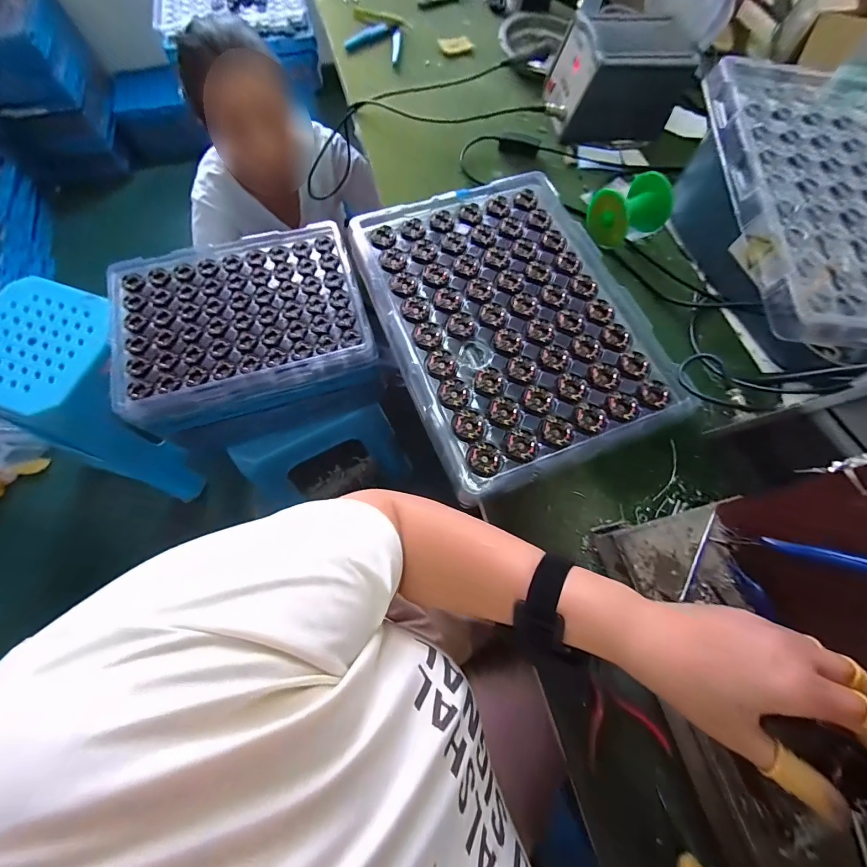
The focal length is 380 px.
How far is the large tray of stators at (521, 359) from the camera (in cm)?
44.7
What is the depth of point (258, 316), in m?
0.583
